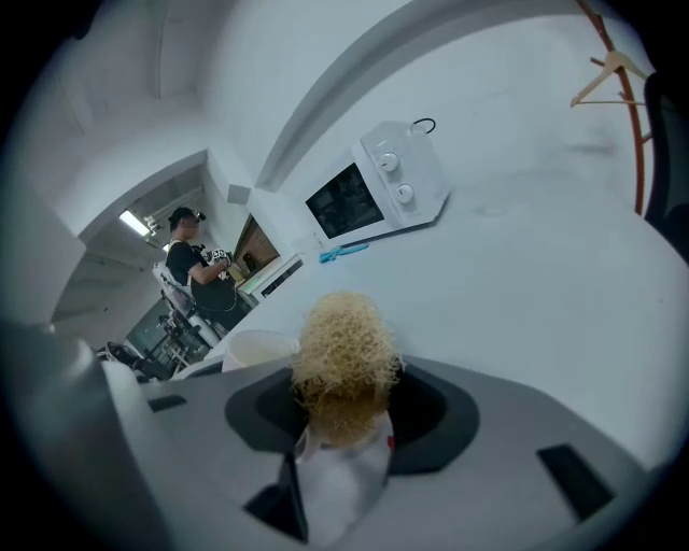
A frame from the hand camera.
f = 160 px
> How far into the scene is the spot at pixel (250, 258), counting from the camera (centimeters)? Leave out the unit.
315.0
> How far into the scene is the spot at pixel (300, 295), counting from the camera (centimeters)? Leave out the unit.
43.9
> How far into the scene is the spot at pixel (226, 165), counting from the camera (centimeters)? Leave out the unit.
108.8
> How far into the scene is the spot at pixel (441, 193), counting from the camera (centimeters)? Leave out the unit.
39.0
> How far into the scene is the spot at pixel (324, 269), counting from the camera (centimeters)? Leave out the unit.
52.1
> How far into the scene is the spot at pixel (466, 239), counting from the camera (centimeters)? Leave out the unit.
24.2
